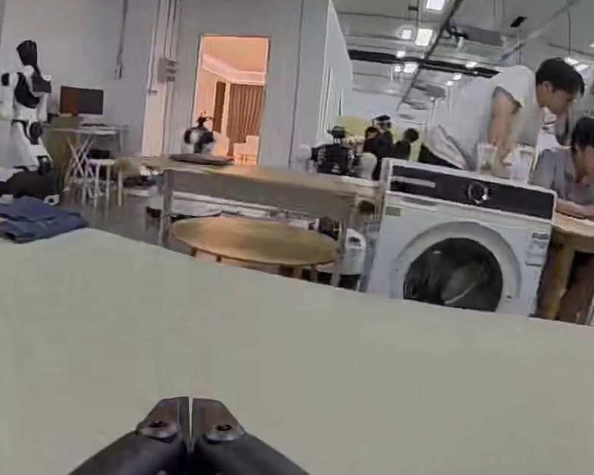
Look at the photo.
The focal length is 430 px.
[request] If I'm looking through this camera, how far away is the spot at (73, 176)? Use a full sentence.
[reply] Seen from the camera, the spot at (73, 176) lies at a depth of 4.17 m.
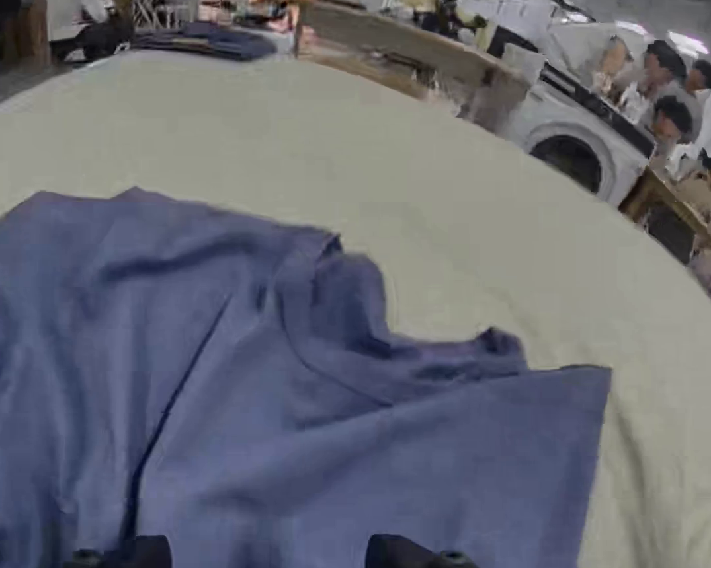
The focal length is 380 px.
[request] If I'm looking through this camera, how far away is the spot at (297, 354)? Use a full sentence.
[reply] Seen from the camera, the spot at (297, 354) lies at a depth of 0.20 m.
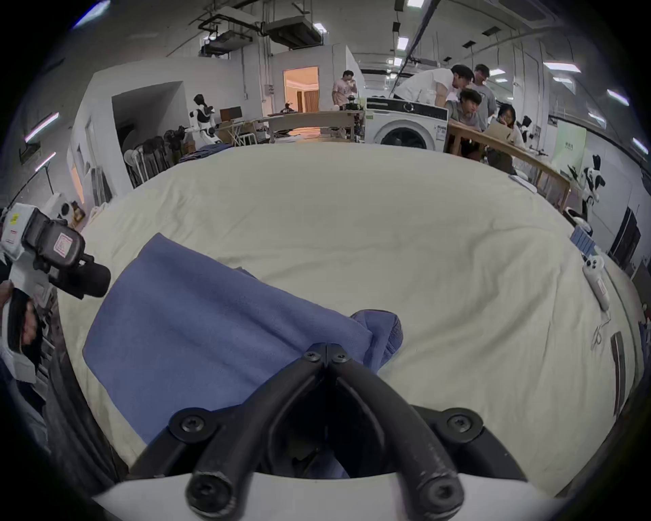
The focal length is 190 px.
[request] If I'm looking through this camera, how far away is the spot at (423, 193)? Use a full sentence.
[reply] Seen from the camera, the spot at (423, 193) lies at a depth of 0.31 m.
